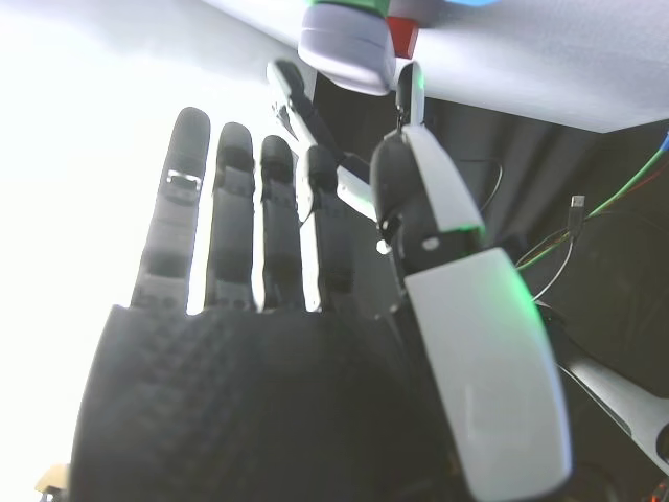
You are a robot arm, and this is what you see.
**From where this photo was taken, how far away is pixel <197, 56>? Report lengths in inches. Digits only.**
18.5

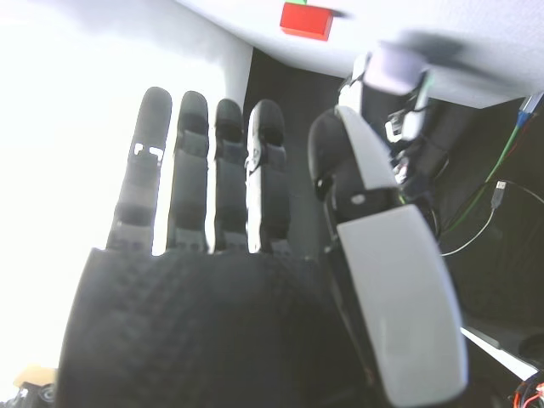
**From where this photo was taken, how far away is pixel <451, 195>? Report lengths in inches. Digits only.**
33.7

